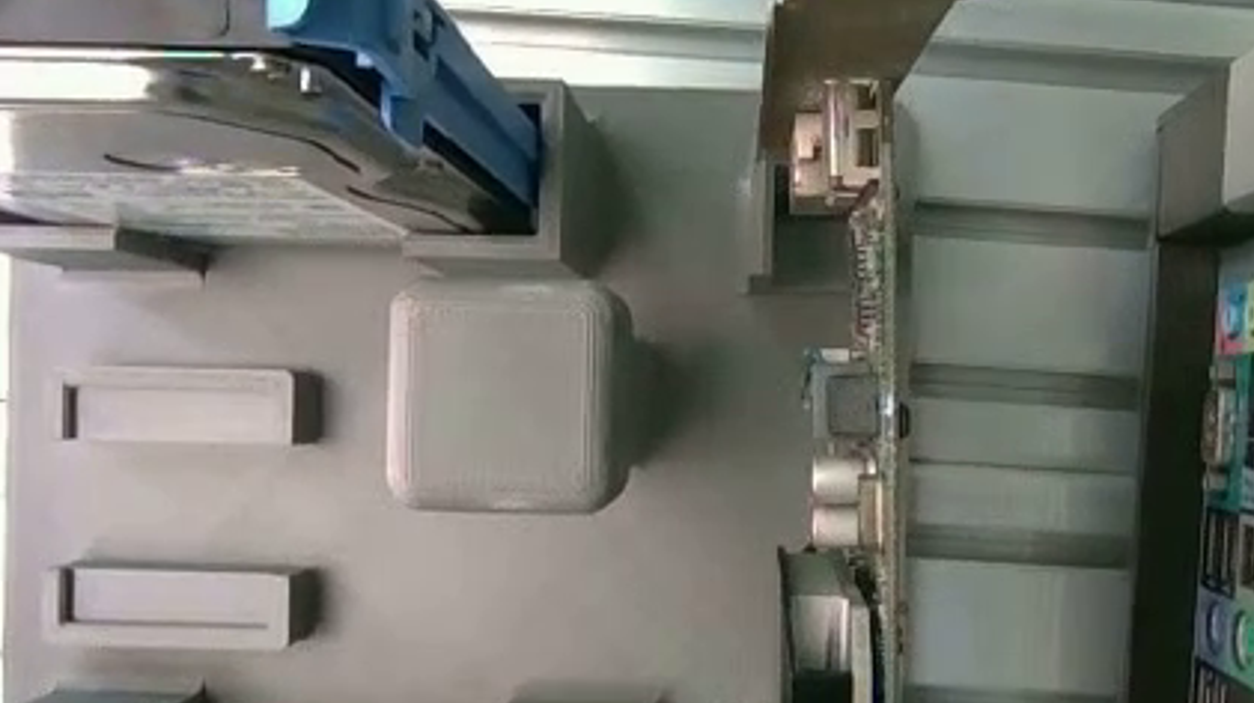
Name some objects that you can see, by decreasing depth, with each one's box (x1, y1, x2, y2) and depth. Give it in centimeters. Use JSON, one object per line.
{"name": "gray plastic holder", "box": [57, 366, 322, 447], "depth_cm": 27.5}
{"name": "gray plastic holder", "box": [45, 563, 319, 652], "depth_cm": 27.5}
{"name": "gray plastic holder", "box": [402, 80, 617, 277], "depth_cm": 25.9}

